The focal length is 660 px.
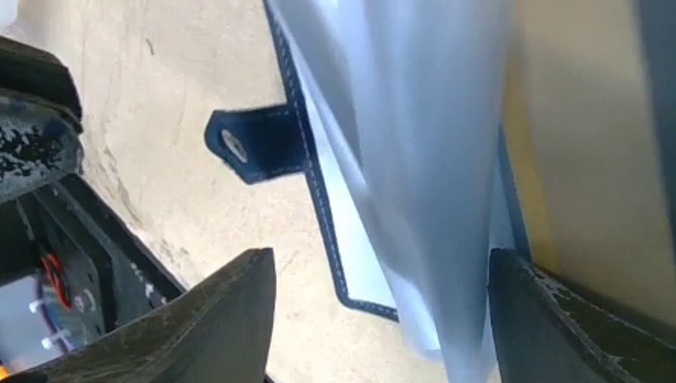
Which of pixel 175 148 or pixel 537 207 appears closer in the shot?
pixel 537 207

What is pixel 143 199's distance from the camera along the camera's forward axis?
316mm

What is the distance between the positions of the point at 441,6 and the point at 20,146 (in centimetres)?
7.5

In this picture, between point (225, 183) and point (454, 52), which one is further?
point (225, 183)

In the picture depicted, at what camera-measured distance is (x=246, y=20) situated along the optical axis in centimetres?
20.0

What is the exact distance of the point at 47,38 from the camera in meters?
0.339

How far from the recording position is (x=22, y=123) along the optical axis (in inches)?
4.31

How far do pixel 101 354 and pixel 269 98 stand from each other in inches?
5.05

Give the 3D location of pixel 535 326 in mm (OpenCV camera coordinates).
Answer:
(31, 21, 102)

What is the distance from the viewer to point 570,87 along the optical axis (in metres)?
0.114

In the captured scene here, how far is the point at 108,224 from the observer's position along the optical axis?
0.366 meters

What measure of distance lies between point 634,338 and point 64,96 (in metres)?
0.103

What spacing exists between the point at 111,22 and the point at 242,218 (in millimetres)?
101

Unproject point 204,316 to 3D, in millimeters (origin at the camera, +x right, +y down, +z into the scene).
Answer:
(-19, 18, 99)

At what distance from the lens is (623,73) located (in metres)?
0.106

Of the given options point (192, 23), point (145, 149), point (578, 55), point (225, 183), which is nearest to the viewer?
point (578, 55)

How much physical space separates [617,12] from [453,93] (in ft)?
0.108

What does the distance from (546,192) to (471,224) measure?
0.017 meters

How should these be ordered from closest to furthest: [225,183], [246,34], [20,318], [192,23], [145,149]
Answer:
[246,34], [192,23], [225,183], [145,149], [20,318]

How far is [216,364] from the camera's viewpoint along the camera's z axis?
0.319 ft

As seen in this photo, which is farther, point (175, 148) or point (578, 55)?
point (175, 148)

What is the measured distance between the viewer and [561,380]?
0.282ft

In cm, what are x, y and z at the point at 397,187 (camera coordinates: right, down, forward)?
(1.3, -0.1, 13.9)
